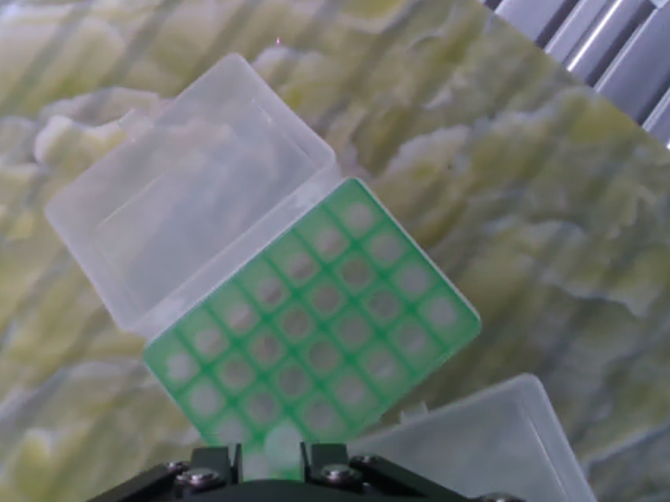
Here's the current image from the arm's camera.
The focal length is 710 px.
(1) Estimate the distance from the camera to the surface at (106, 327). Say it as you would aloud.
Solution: Forty-three centimetres
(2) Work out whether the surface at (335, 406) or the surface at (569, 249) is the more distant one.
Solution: The surface at (569, 249)
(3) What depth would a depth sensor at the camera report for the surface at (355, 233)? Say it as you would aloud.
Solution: Thirty-one centimetres
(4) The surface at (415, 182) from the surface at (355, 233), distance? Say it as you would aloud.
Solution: Fifteen centimetres
